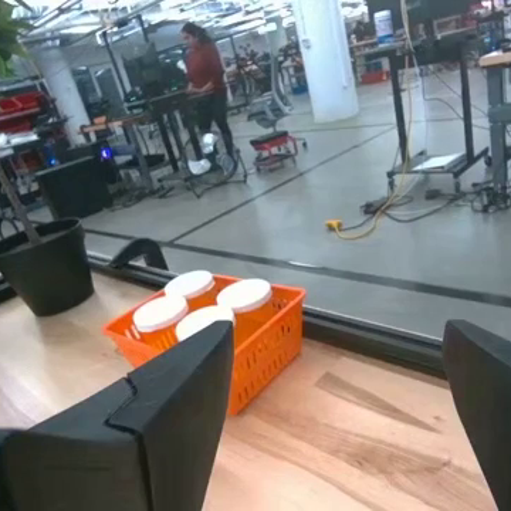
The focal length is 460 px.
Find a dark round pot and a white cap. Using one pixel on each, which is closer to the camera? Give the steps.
Dark round pot: pixel (46, 270), depth ~ 57.3 cm
White cap: pixel (162, 311), depth ~ 38.2 cm
Comparison: 38.2 < 57.3
Closer: white cap
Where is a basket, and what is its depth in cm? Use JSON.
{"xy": [267, 352], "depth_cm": 35.4}
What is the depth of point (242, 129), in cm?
531.3
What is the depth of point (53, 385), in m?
0.45
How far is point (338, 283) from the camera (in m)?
2.31
